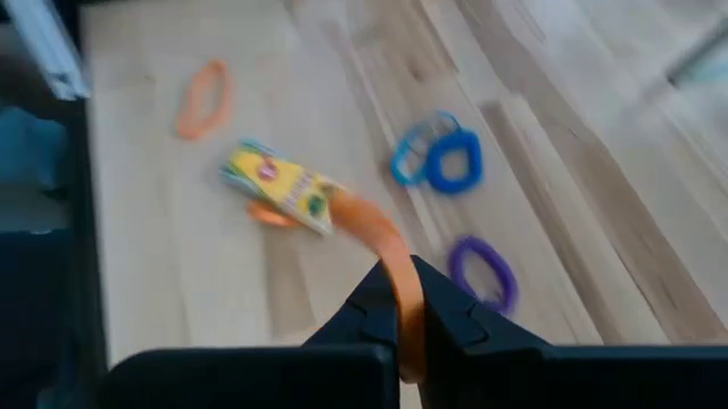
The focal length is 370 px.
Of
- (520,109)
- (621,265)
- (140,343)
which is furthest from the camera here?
(520,109)

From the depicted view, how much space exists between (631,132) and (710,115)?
0.262ft

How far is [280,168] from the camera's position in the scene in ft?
0.901

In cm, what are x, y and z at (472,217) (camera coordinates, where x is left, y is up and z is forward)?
(-7.7, -1.1, 28.2)

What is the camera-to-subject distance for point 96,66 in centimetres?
32.3

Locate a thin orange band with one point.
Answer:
[381, 238]

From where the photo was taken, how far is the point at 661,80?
1.116 feet

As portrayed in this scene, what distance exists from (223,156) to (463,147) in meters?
0.196

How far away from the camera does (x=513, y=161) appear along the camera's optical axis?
0.990 feet

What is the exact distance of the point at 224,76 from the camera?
323 millimetres

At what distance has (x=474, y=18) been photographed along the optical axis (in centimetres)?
36.2

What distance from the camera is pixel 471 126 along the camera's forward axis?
31.3 centimetres

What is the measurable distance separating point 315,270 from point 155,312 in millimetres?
111

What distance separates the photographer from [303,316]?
25.0 centimetres

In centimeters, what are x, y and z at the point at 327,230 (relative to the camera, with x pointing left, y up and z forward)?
(3.2, -1.9, 26.0)

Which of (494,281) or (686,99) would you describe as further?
(686,99)

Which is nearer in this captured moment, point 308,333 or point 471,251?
point 308,333

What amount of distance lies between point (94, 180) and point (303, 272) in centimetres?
18.0
